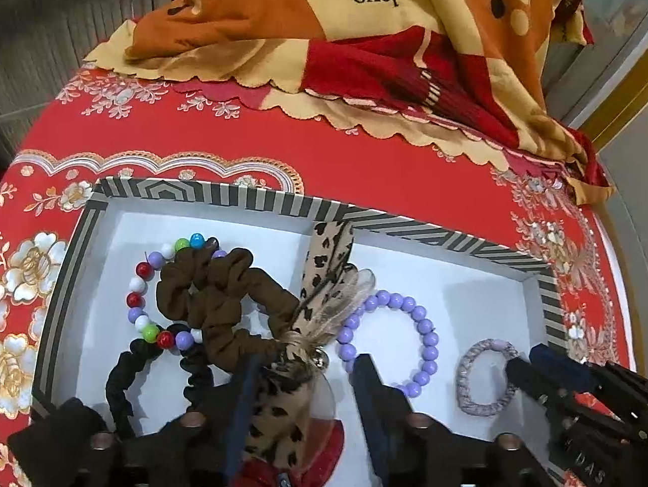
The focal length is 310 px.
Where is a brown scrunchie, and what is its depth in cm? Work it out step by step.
Location: (222, 281)
Endpoints: (201, 330), (262, 269)
Apparent span = sqrt((262 - 201)**2 + (330 - 269)**2) = 86 px
Real span ~ 4.3 cm
Depth = focal length * real span / apparent span = 310 * 4.3 / 86 = 15.5 cm
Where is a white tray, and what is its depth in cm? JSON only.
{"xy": [473, 297], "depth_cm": 20.5}
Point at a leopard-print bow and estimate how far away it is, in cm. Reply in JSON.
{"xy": [295, 395], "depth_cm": 12.8}
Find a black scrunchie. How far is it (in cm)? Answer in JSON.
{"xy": [132, 360], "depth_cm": 13.8}
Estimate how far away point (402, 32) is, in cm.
24.9
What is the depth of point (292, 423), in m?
0.12
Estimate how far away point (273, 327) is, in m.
0.15
